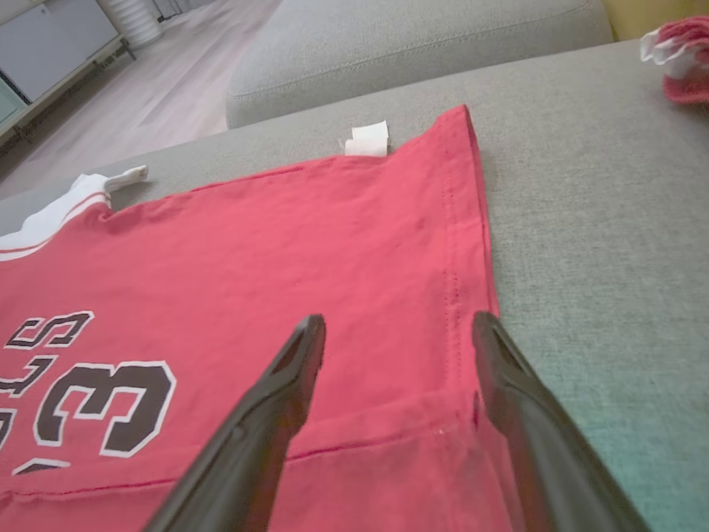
[request] Tell me which of point <514, 309> and point <592, 124> sits nearer to the lens.
[reply] point <514, 309>
[request] How much further from the lens than point <479, 240> is point <360, 154> (mm)? Just the number.
[reply] 72
[request] Which has more distance from the camera: point <573, 113> or point <559, 41>?
[reply] point <559, 41>
